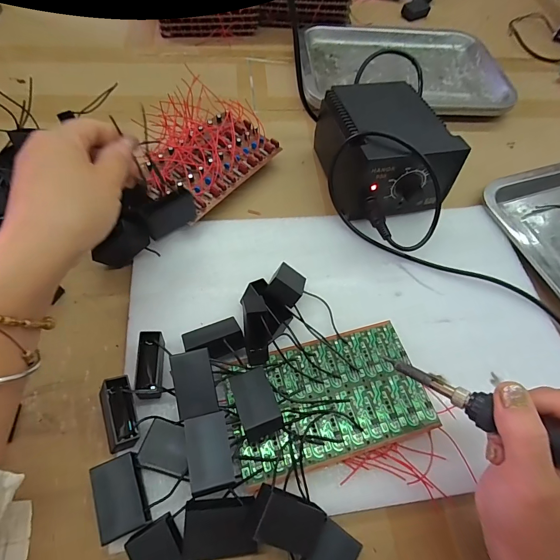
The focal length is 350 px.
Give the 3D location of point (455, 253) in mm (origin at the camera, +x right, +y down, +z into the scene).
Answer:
(209, -32, 413)

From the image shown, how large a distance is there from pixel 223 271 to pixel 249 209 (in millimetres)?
96

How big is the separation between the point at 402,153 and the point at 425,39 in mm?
424

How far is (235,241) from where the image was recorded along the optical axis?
367 mm

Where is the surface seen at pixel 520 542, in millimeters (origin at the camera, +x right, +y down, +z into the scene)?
(134, 147, 194)

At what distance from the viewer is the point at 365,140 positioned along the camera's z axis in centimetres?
34.2

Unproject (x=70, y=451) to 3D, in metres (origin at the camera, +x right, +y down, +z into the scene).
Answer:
(-0.164, 0.134, 0.272)

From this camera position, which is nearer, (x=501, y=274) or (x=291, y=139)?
(x=501, y=274)

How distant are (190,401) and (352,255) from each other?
0.215m

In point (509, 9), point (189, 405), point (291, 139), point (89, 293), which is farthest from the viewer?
point (509, 9)

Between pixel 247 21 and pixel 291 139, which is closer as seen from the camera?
pixel 291 139

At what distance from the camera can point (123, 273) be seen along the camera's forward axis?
0.349m

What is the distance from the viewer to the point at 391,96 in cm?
38.4

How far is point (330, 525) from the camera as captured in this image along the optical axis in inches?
9.60

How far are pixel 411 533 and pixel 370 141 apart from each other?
332mm

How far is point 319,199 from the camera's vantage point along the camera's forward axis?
0.421 meters

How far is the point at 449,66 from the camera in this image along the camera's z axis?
57.8cm

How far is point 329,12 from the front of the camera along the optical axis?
1.989 feet

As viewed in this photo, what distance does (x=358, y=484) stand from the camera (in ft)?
0.869

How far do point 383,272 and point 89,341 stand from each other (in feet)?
0.961

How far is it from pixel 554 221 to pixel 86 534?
55.9 centimetres

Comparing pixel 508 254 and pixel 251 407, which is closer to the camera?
pixel 251 407

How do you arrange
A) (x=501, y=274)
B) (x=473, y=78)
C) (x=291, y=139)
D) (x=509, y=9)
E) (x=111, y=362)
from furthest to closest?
(x=509, y=9) > (x=473, y=78) > (x=291, y=139) > (x=501, y=274) > (x=111, y=362)
